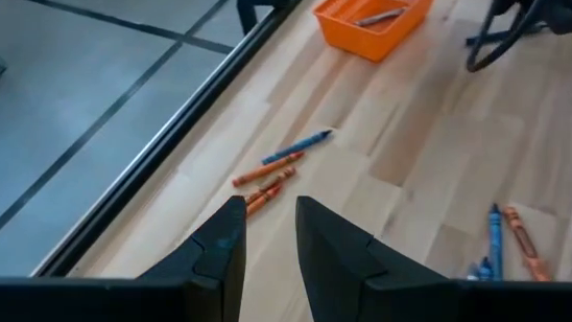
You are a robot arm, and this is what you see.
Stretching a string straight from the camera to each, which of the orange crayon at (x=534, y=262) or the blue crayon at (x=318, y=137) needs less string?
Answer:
The orange crayon.
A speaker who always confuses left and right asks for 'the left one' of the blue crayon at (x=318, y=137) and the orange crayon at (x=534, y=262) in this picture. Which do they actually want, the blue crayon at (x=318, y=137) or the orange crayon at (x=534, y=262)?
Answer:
The orange crayon.
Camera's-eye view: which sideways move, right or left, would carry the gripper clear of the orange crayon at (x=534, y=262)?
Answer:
Left.
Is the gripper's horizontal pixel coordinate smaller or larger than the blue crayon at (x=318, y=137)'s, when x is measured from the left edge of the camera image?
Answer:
Smaller.
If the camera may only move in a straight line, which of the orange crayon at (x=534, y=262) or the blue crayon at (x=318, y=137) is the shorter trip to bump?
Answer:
The orange crayon.
